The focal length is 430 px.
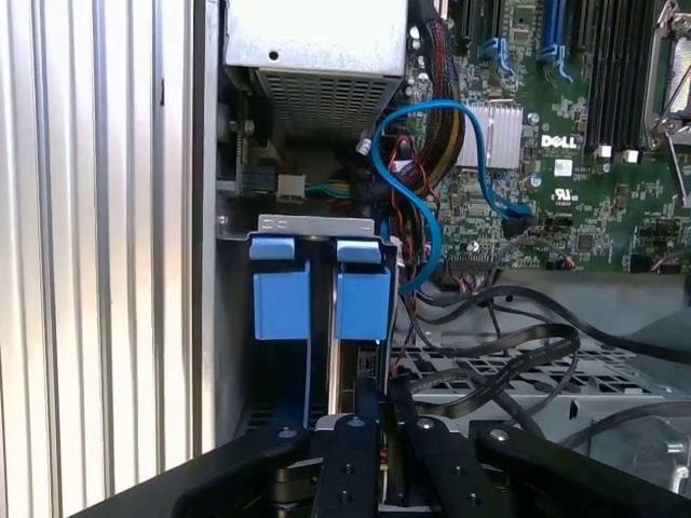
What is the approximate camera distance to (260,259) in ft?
0.53

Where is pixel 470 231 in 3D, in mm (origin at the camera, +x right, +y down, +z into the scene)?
(90, -24, 306)

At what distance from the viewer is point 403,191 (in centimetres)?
19.8

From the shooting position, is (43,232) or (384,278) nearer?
(384,278)

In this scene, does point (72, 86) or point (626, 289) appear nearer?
point (72, 86)

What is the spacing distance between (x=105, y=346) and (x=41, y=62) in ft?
0.66

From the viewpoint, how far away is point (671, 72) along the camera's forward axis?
0.998ft

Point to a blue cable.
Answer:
(431, 219)

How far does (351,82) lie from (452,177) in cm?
16.2

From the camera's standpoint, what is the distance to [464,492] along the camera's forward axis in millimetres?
77

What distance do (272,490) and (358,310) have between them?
0.263 ft

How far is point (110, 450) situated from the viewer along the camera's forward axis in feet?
1.04

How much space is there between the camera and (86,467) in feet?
1.04

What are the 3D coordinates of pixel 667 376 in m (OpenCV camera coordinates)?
(0.198, 0.068, 0.259)

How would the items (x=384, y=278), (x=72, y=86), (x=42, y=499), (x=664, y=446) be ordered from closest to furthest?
(x=384, y=278) → (x=664, y=446) → (x=72, y=86) → (x=42, y=499)

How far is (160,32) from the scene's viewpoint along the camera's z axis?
0.29 meters

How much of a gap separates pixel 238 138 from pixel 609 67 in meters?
0.28

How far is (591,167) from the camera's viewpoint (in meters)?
0.31
